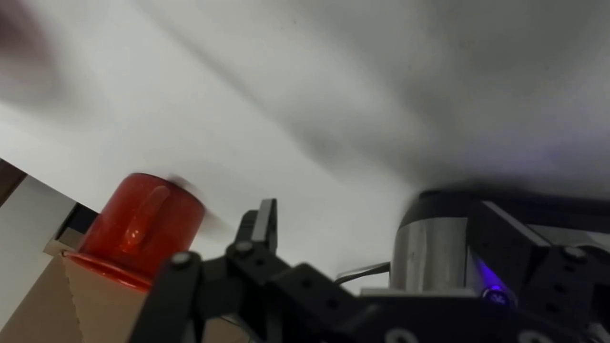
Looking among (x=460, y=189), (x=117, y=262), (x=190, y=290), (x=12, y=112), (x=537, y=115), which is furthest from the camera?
(x=12, y=112)

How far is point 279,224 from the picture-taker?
0.32 m

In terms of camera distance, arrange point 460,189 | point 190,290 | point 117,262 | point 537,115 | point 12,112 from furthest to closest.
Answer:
point 12,112
point 117,262
point 460,189
point 537,115
point 190,290

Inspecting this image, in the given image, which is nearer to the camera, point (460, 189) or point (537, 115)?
point (537, 115)

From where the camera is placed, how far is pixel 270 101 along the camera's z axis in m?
0.18

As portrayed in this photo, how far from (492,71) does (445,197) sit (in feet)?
0.26

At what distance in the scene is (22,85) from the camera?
248mm

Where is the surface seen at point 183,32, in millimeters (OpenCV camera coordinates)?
(-55, -63, 158)

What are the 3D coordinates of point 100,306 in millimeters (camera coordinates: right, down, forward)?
(-484, 313, 823)

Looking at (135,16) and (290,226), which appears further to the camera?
(290,226)

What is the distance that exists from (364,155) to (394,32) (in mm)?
77

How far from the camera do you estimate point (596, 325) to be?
0.11 m

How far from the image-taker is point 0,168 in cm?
68.6

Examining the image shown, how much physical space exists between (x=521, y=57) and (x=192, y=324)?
5.19 inches

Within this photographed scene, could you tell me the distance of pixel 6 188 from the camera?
685 mm

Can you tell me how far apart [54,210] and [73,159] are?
94.1cm

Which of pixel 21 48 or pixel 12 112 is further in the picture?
pixel 12 112

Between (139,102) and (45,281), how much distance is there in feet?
2.72

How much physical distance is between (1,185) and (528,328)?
885 mm

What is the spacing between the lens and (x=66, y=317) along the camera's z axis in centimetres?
80.4

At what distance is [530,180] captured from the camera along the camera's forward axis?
168 mm

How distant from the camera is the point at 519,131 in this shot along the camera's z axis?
14.5 centimetres

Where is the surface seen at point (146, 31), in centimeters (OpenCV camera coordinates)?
(-7.5, -6.7, 16.5)
